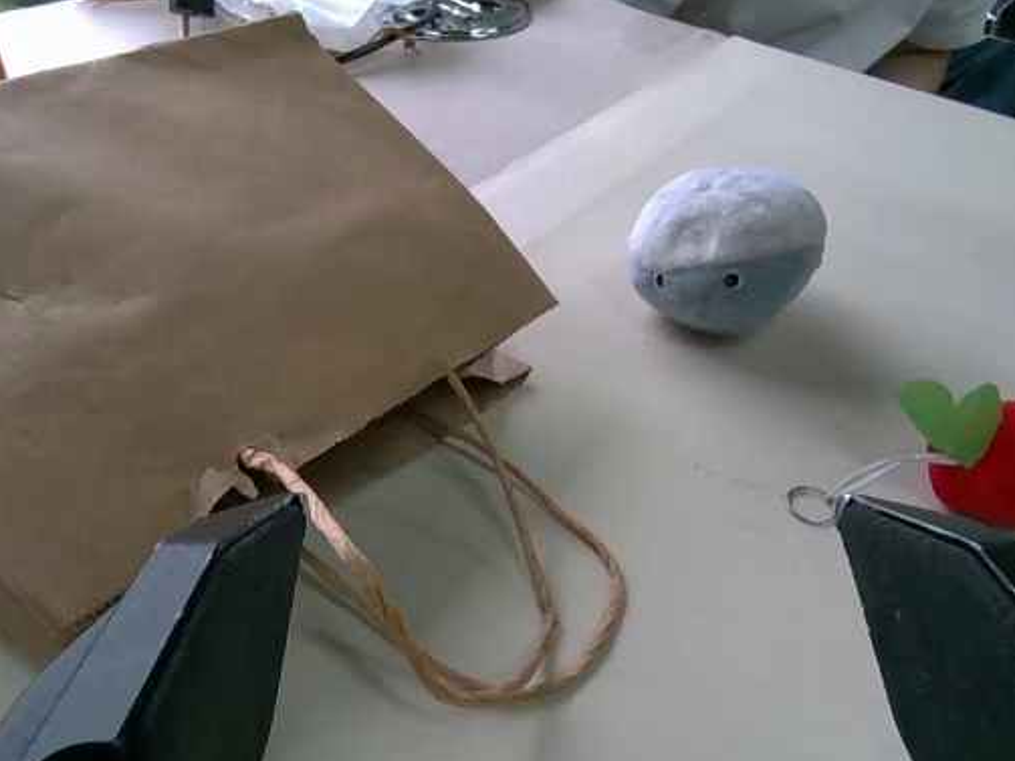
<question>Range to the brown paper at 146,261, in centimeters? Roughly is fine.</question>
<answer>23 centimeters</answer>
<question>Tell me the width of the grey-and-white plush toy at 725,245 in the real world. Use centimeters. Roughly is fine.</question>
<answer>8 centimeters</answer>
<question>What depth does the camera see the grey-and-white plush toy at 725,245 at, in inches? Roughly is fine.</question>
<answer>12 inches</answer>
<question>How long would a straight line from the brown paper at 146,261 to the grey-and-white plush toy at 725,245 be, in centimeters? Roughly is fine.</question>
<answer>21 centimeters</answer>
